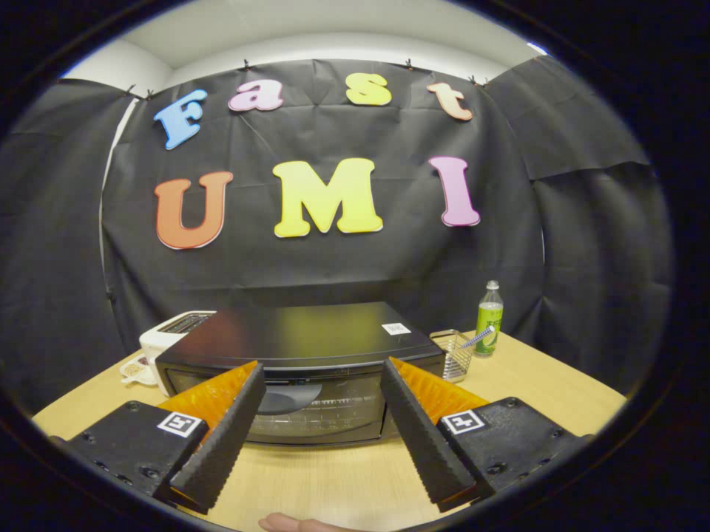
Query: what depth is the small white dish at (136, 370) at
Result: Its depth is about 0.334 m.
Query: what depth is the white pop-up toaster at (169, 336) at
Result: Its depth is about 0.308 m.
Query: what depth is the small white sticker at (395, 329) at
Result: Its depth is about 0.292 m.
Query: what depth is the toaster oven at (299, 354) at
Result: Its depth is about 0.229 m.
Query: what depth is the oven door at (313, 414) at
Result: Its depth is about 0.212 m.
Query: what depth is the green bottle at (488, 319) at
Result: Its depth is about 0.464 m.
